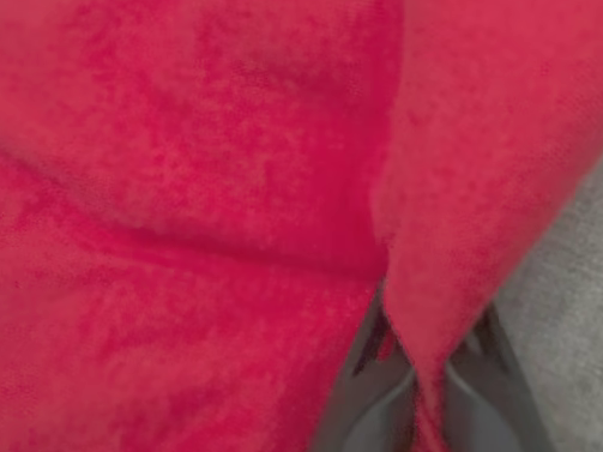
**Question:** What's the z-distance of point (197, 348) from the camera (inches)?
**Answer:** I'd estimate 4.0in.

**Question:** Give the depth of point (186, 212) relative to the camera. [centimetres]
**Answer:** About 10.7cm from the camera.

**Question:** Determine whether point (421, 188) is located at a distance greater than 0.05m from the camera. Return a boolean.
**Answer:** true

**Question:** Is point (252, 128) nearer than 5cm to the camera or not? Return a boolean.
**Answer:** false

